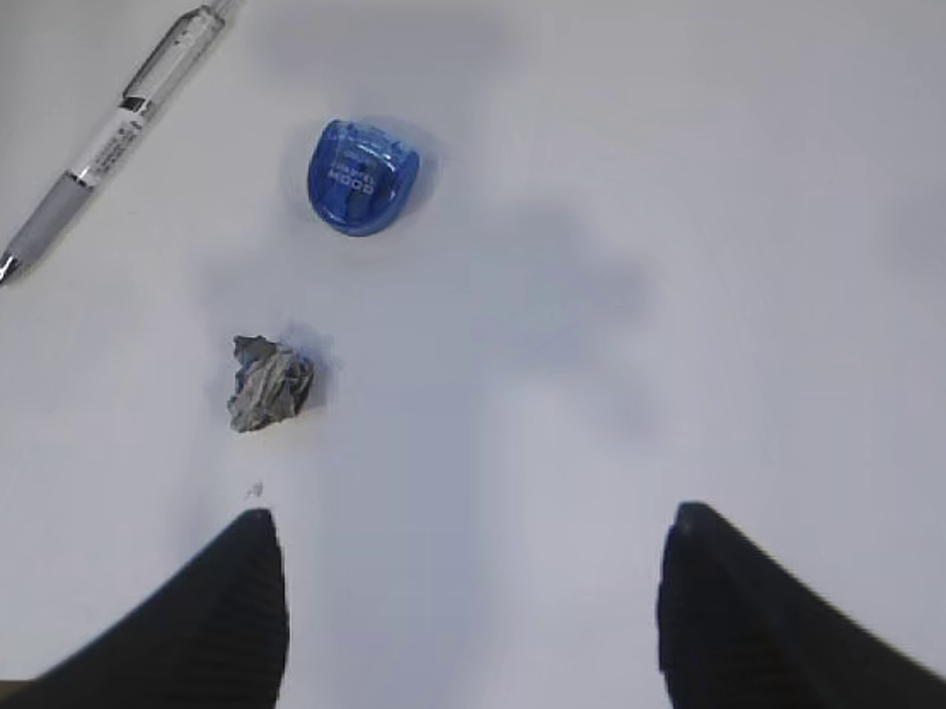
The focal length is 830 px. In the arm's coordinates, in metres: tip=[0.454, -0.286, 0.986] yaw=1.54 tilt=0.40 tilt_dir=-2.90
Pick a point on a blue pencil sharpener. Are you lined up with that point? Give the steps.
Blue pencil sharpener: at (362, 172)
Going straight down, the gripper lands at: (514, 397)
Error right in the image ≈ -0.055 m
Error up in the image ≈ 0.083 m
Image right, in the arm's axes = (cos(yaw), sin(yaw)) = (cos(1.54), sin(1.54)) = (0.031, 1.000)
Image up, in the arm's axes = (-sin(yaw), cos(yaw)) = (-1.000, 0.031)
Move = error right × image right + error up × image up = -0.055 × (0.031, 1.000) + 0.083 × (-1.000, 0.031) = (-0.085, -0.052) m
Target = tip + move = (0.454, -0.286) + (-0.085, -0.052) = (0.369, -0.338) m
Length of the move = √((-0.085)² + (-0.052)²) = 0.100 m
Lined up (within 0.02 m)? 0.100 ≥ 0.02, so no
